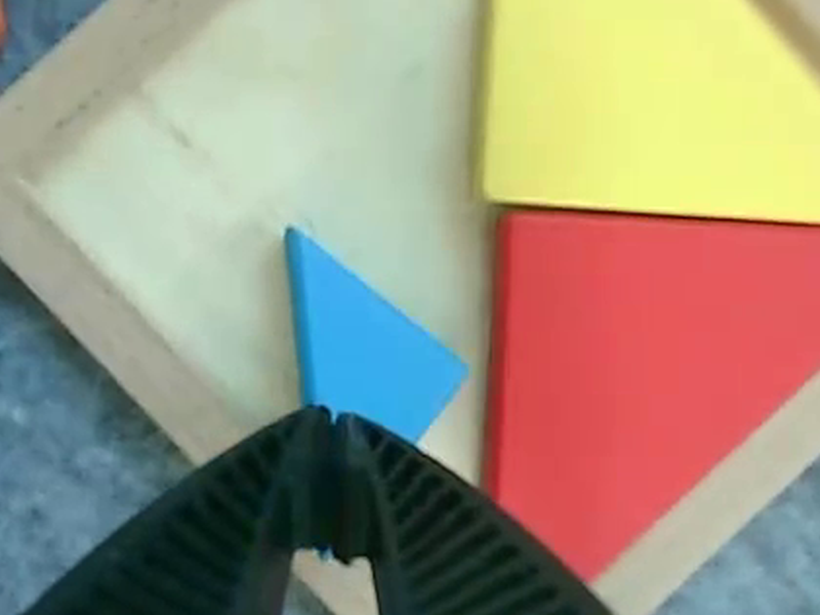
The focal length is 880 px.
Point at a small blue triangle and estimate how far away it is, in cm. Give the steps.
Pixel: (369, 362)
Endpoints: (302, 397), (382, 298)
Size in the image = √((382 − 302)² + (397 − 298)²) = 127 px
Actual size ≈ 1.8 cm
Depth = focal length × actual size ÷ size in the image = 880 × 1.8 ÷ 127 = 12.5 cm
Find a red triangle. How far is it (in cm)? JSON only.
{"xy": [651, 336], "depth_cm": 12.9}
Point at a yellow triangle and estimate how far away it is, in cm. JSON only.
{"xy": [647, 92], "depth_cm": 12.9}
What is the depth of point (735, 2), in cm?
13.0
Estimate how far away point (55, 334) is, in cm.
13.5
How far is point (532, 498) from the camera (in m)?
0.128
